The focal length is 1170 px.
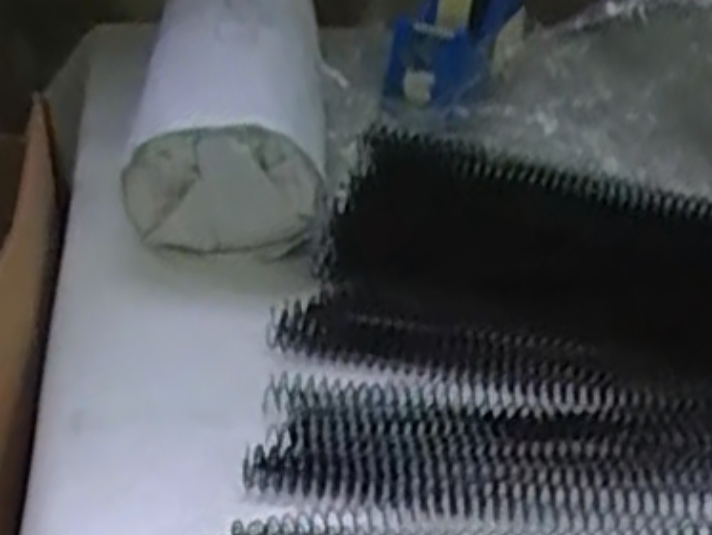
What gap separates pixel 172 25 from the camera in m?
0.732

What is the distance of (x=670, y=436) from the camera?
54.2 cm

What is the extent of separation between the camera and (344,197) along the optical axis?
0.645m

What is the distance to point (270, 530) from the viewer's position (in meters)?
0.470

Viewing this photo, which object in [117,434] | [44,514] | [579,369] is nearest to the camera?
[44,514]

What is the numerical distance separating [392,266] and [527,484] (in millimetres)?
157

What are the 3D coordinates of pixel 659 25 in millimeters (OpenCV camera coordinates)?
(164, -131, 656)

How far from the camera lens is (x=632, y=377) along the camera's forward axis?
566 mm

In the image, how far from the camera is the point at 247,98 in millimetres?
673

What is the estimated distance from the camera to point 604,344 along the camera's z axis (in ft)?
1.911

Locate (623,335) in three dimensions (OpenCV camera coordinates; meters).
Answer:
(0.131, 0.033, 0.588)

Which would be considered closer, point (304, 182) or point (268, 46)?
point (304, 182)

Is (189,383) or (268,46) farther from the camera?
(268,46)

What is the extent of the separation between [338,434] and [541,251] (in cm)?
16.9

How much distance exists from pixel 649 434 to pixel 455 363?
0.096m

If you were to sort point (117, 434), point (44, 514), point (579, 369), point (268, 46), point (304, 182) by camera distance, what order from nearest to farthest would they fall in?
point (44, 514), point (117, 434), point (579, 369), point (304, 182), point (268, 46)

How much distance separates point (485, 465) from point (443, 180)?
20.6 centimetres

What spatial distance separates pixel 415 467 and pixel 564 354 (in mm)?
108

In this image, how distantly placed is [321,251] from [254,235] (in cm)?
3.9

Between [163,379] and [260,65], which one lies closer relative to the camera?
[163,379]

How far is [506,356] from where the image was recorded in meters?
0.578

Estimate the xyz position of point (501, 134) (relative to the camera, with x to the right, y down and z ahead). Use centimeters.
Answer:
(8.5, -7.8, 70.1)

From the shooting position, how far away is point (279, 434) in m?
0.518
